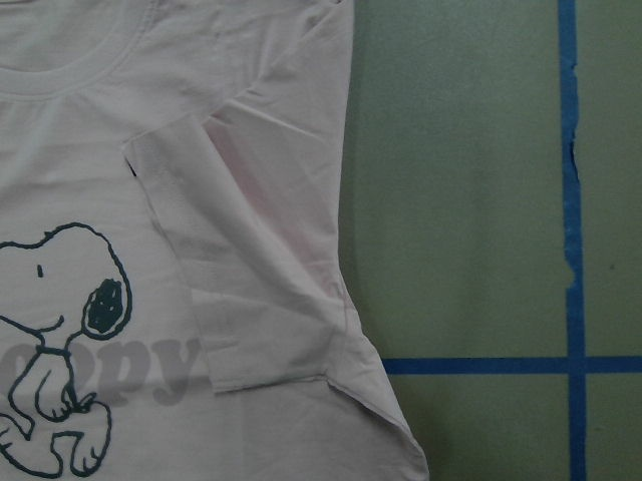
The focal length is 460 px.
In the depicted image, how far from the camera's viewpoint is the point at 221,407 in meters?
0.295

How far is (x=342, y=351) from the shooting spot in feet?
0.906

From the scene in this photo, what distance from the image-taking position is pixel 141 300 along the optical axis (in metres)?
0.302

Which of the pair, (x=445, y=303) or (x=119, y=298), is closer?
(x=445, y=303)

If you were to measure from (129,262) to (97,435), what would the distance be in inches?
4.58

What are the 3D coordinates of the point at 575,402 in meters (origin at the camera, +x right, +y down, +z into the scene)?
(0.148, 0.096, 0.272)

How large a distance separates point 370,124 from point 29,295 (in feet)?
0.828

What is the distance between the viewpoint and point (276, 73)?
0.964ft

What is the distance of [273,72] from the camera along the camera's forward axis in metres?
0.294

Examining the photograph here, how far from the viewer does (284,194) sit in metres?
0.292

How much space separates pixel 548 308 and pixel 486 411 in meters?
0.072

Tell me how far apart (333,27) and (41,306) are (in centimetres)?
26.4

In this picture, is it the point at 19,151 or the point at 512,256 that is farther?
the point at 19,151

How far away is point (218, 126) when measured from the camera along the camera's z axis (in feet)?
0.977

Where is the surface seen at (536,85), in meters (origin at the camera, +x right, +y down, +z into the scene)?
(0.127, -0.091, 0.276)

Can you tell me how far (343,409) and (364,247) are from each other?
0.101 meters

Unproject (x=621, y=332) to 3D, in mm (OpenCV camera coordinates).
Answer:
(174, 54, 269)

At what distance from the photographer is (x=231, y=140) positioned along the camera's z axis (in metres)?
0.296

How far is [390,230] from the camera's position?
0.285m

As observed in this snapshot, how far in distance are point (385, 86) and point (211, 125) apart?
113mm
